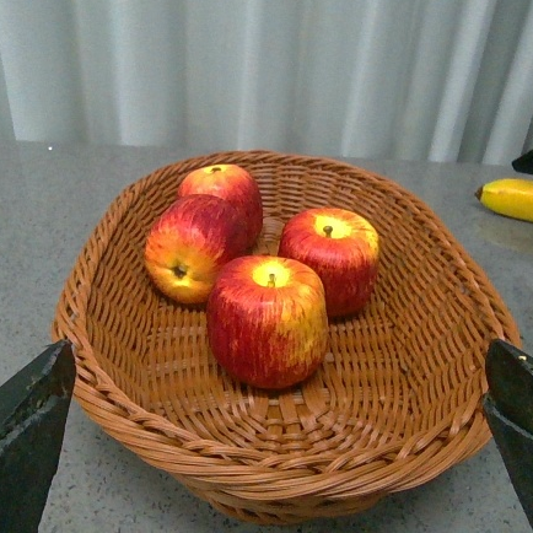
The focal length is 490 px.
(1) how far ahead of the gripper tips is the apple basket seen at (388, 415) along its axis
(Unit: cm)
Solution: 10.1
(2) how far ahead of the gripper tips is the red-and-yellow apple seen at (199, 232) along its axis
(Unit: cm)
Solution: 19.4
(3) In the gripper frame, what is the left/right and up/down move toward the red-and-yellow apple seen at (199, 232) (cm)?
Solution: left 2.6, down 7.8
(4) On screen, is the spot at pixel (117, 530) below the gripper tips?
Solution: yes
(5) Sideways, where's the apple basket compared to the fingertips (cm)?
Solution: right 7.6
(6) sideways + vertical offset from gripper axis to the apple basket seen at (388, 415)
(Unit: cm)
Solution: right 7.6, down 13.8
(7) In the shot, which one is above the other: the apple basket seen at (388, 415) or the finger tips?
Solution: the finger tips
